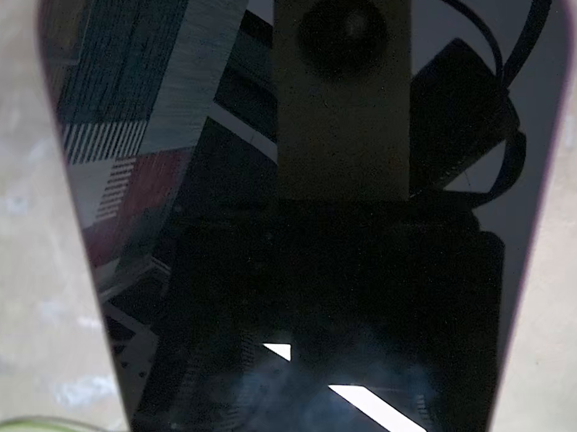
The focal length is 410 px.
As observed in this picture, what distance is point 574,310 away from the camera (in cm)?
13.8

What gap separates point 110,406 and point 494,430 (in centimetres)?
15.6

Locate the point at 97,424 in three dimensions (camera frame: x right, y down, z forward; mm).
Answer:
(-64, 67, 144)

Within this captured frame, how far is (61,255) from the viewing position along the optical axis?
11.0 centimetres

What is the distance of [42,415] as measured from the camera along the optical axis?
13.9 centimetres

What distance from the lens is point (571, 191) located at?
11.3 cm

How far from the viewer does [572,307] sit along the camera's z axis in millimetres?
137

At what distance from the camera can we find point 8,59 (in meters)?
0.088

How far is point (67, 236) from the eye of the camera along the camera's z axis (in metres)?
0.108

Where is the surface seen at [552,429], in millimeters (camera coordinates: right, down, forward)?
(122, 93, 176)

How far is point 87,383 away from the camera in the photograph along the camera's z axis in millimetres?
134

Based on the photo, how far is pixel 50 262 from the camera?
0.363ft

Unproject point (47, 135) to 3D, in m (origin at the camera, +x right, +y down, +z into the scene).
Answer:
(-0.051, -0.016, 0.095)
